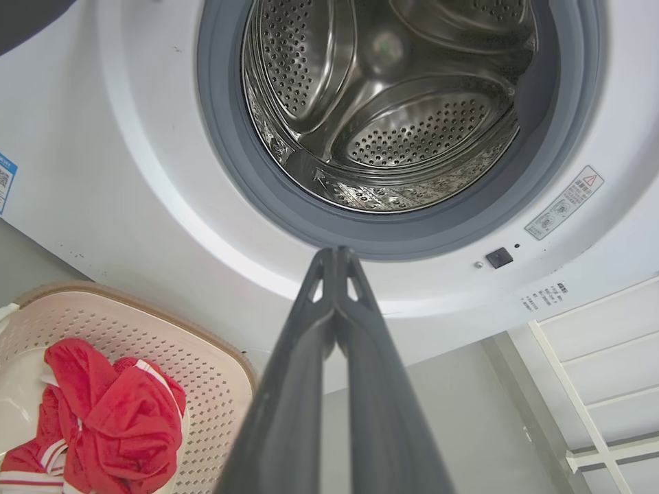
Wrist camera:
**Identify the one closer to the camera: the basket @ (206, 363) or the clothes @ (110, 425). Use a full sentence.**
In this photo, of the basket @ (206, 363) and the clothes @ (110, 425), the one closer to the camera is the clothes.

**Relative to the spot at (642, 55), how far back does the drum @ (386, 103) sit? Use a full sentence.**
The extra depth of the drum @ (386, 103) over the spot at (642, 55) is 0.414 m.

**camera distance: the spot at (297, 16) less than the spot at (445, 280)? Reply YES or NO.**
NO.

